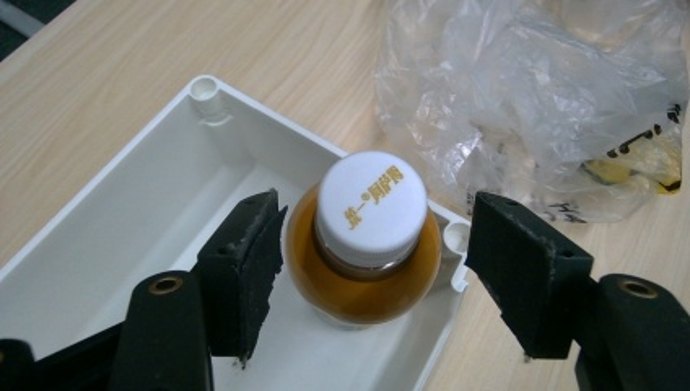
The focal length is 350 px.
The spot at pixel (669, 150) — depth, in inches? 9.4 inches
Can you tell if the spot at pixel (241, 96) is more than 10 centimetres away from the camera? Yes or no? yes
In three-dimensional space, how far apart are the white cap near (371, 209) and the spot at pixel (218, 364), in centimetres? 19.6 centimetres
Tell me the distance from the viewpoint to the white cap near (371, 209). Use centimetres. 9.2 centimetres
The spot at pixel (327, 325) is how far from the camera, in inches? 9.4 inches
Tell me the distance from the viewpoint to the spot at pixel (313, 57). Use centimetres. 32.6 centimetres
